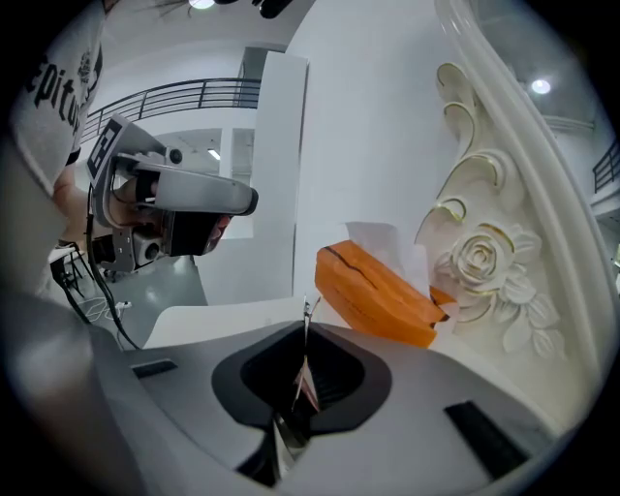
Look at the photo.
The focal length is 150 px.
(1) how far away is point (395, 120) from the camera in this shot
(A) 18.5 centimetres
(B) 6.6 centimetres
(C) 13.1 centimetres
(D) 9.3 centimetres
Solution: A
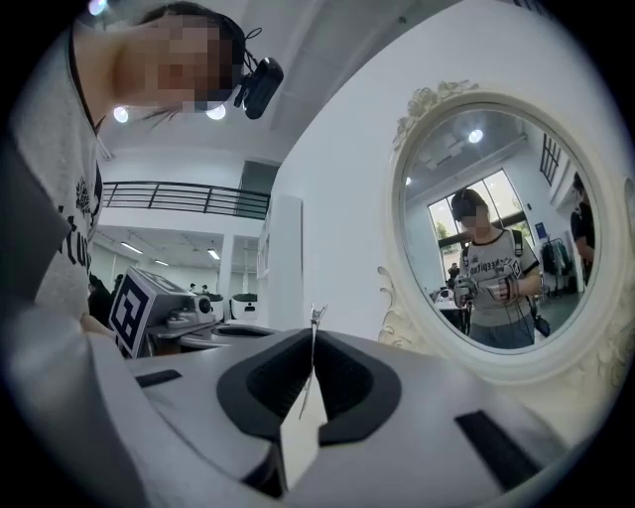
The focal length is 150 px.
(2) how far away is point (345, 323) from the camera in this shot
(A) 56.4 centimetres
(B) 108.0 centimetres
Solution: A
